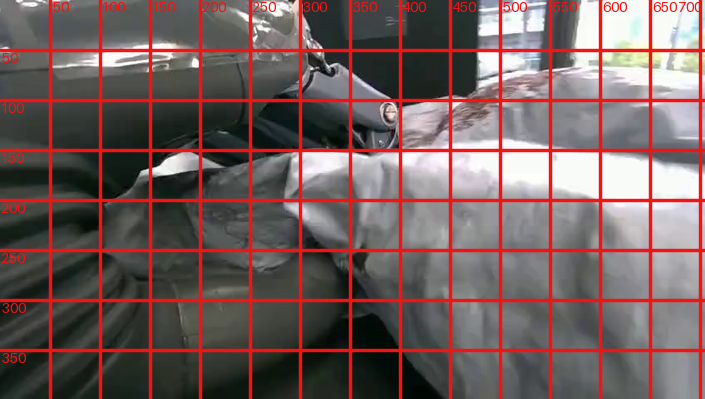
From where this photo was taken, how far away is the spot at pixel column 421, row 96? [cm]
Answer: 33.3 cm
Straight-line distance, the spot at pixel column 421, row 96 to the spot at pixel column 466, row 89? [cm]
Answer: 4.0 cm
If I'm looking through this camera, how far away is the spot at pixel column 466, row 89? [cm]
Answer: 32.0 cm
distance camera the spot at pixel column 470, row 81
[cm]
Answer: 31.6 cm
